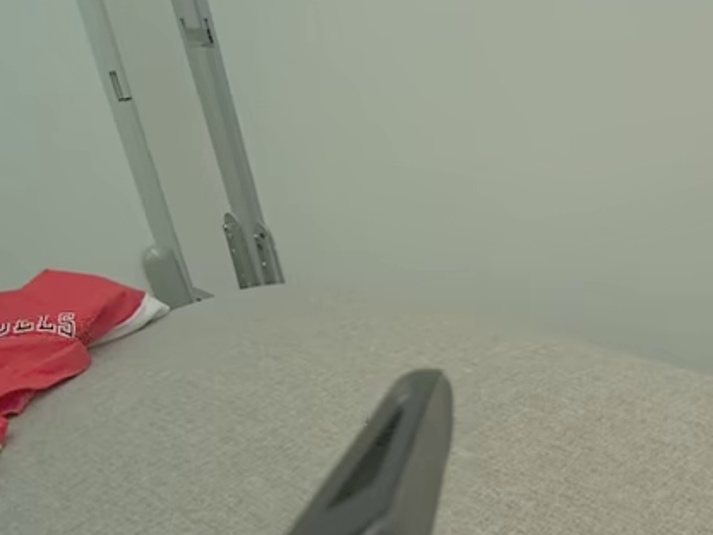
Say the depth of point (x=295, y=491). about 386 mm
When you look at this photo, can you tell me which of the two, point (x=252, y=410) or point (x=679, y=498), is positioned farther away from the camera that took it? point (x=252, y=410)
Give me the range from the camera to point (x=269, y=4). about 1055 mm
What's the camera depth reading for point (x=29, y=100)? about 1062 mm
